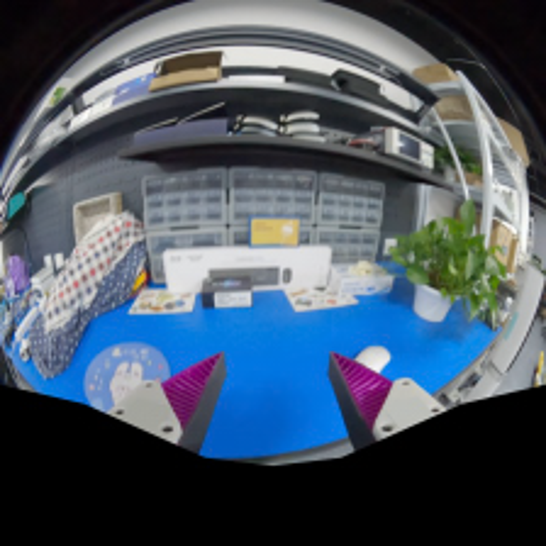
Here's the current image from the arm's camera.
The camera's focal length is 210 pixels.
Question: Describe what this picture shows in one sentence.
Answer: A gripper with two magenta-padded fingers reaches over a blue work surface holding boxes, patterned fabric and a leafy plant, with clear drawers and shelves behind.

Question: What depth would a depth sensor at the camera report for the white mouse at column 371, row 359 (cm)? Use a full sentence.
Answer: The white mouse at column 371, row 359 lies at roughly 35.2 cm from the camera.

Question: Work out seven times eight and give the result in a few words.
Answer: It is fifty-six.

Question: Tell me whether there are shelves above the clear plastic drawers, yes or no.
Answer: Yes, there are shelves.

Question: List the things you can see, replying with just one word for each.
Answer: Plant, pot, boxes, drawers, shelves, fabric, mouse, gripper

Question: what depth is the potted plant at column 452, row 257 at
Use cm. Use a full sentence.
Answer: The range from the camera to the potted plant at column 452, row 257 is 39.0 cm.

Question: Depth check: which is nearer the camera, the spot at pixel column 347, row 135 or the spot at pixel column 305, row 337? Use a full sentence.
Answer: Looking at the spot at pixel column 347, row 135 and the spot at pixel column 305, row 337, the camera sits closer to the spot at pixel column 305, row 337.

